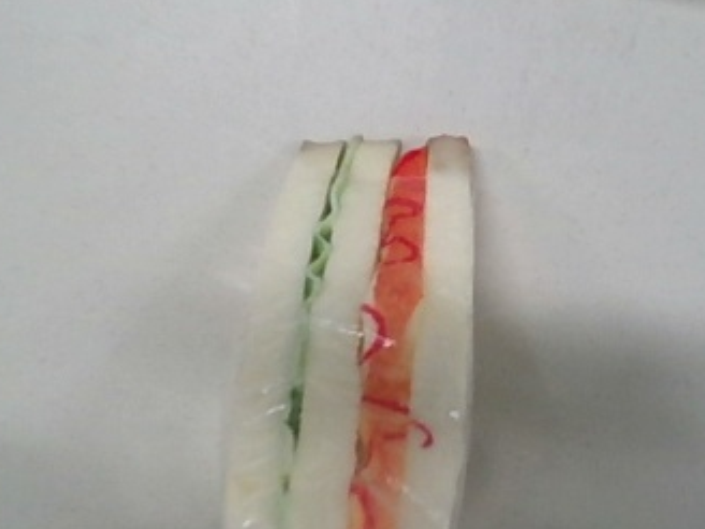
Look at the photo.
sandwich visible? Yes or no?
Yes
